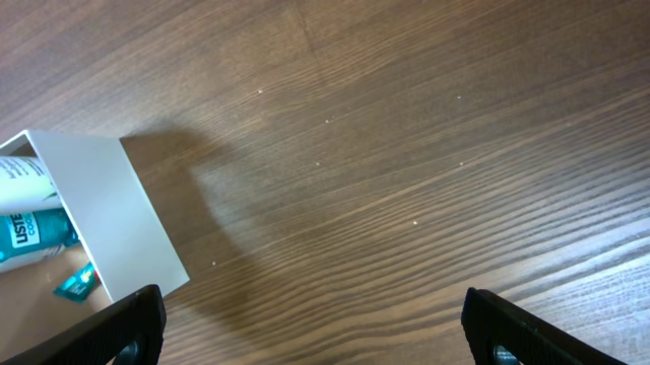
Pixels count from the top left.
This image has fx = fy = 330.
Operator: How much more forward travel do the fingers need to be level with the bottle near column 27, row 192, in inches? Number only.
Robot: 6.7
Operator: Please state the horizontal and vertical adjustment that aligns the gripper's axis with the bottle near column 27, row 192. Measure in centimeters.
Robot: left by 24.6 and down by 5.0
